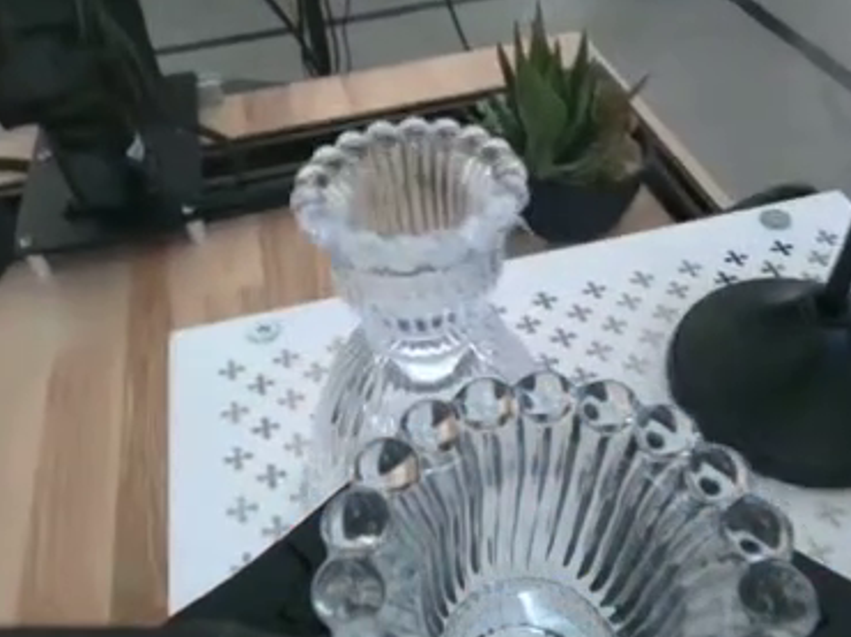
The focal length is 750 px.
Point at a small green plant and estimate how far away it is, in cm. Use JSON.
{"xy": [562, 116], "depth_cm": 40.9}
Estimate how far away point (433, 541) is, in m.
0.085
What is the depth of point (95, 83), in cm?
44.3
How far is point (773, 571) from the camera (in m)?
0.069
